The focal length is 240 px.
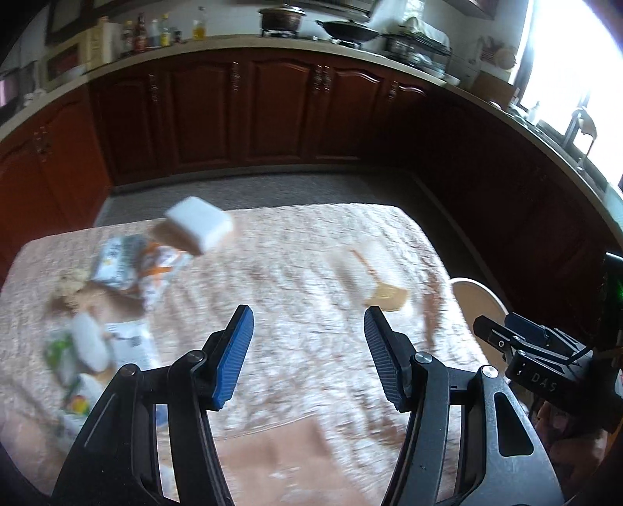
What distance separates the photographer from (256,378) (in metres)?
0.216

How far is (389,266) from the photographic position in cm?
33.3

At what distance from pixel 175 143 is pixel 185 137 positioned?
0.208 feet

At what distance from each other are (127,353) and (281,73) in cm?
120.8

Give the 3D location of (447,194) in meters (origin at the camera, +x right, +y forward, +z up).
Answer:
(0.893, 1.328, 0.391)

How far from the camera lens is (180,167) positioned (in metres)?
1.139

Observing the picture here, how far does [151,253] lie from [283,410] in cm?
23.7

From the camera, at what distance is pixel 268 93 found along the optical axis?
0.976 metres

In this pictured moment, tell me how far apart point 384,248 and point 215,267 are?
24.4 cm

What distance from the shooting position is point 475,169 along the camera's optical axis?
1073 millimetres

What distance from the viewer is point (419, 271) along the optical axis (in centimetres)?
33.2

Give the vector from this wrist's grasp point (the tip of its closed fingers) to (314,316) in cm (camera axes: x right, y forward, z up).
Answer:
(0.7, 14.1, -3.6)

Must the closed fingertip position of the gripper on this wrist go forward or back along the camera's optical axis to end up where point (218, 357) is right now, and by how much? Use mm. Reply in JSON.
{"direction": "back", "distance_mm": 55}

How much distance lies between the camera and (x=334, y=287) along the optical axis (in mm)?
301

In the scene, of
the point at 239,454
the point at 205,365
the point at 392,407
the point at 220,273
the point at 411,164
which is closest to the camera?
the point at 205,365

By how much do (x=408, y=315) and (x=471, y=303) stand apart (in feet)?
1.127

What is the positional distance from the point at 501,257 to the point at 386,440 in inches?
50.18

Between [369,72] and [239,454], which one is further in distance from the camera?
[369,72]

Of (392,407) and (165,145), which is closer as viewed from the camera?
(392,407)

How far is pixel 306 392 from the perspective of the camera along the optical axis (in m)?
0.211

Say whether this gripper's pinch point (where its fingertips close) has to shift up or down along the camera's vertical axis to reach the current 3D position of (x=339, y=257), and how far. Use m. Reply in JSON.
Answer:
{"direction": "up", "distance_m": 0.032}

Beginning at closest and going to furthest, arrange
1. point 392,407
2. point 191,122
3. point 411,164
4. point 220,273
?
point 392,407, point 220,273, point 191,122, point 411,164

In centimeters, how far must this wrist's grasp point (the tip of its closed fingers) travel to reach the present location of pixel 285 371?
12.8

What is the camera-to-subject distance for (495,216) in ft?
3.301

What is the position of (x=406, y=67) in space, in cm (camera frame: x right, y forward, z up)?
(54.3, 95.4, 104.6)

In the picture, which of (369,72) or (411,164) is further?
(411,164)

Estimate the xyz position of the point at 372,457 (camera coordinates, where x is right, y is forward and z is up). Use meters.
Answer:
(0.063, 0.168, -0.198)
